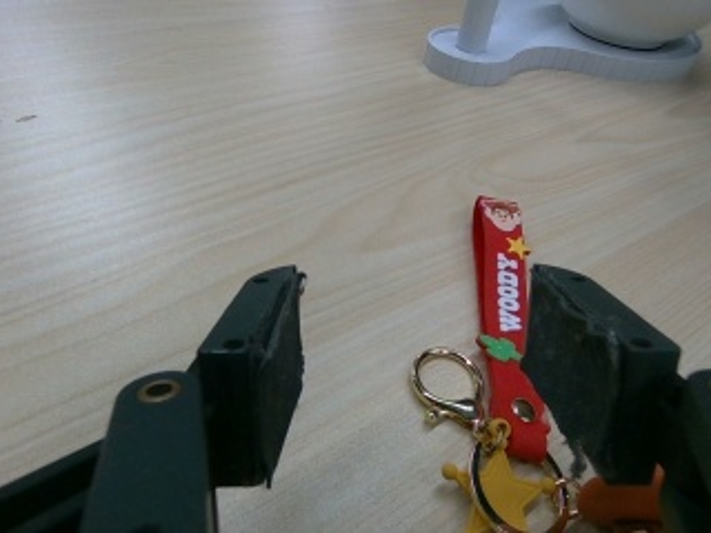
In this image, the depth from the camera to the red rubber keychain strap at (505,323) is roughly 16.3 cm.
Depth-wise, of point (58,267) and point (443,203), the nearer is point (58,267).
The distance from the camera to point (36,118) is 23.3 cm.
